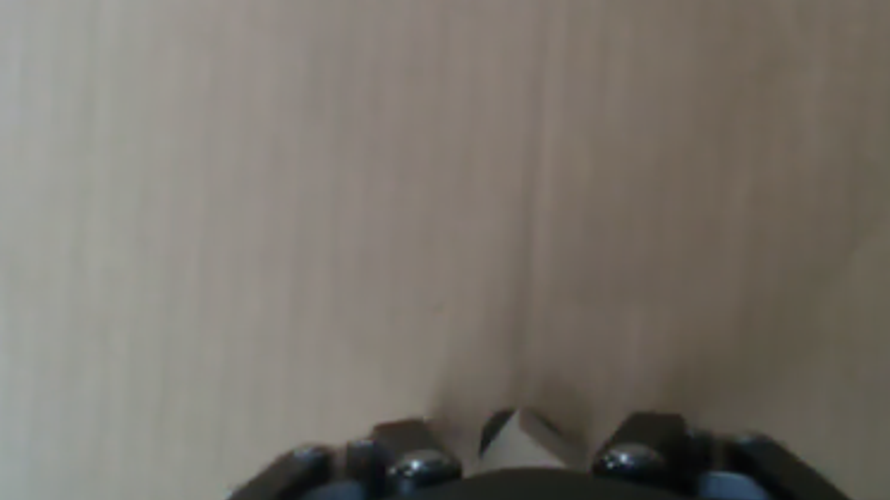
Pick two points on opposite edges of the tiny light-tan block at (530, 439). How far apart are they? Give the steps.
Physical span ≈ 2.3 cm
Endpoints: (480, 442), (573, 438)
Apparent span = √((573 - 480)² + (442 - 438)²) = 93 px
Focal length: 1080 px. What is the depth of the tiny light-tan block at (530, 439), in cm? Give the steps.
Distance from the camera = focal length × physical span / apparent span = 1080 × 2.3 / 93 = 26.7 cm
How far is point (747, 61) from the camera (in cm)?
26.4
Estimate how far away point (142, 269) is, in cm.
27.1
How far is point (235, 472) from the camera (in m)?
0.271
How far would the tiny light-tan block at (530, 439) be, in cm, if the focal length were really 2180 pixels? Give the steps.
Distance from the camera = focal length × physical span / apparent span = 2180 × 2.3 / 93 = 53.9 cm
